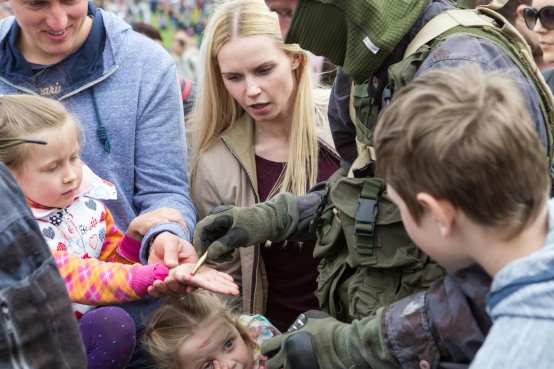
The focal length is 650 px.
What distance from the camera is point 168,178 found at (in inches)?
121

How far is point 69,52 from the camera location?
3.03 m

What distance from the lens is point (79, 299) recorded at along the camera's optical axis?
251 centimetres

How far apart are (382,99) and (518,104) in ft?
2.06

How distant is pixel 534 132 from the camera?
57.6 inches

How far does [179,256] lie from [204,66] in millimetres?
1296

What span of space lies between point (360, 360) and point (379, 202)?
0.49m

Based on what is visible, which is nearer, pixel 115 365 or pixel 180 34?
pixel 115 365

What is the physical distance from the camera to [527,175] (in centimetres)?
142

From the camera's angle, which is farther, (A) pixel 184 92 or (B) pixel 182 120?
(A) pixel 184 92

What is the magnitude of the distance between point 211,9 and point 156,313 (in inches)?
69.5

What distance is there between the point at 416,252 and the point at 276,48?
175 cm

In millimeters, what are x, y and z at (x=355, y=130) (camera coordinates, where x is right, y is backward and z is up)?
(305, -2541, 211)

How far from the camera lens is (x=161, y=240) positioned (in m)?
2.67

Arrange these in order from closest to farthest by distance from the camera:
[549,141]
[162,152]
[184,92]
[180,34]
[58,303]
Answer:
[58,303] < [549,141] < [162,152] < [184,92] < [180,34]

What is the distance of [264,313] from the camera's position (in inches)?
134

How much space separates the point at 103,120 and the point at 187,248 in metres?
0.77

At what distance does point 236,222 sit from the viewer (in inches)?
93.0

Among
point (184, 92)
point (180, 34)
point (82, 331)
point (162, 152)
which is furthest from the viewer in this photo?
point (180, 34)

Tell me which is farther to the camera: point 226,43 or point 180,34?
point 180,34

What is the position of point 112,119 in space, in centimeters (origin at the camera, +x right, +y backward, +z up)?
(-75, -299, 30)

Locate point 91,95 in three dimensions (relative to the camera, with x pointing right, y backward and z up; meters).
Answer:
(-0.86, -3.01, 0.41)

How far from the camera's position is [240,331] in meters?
2.80
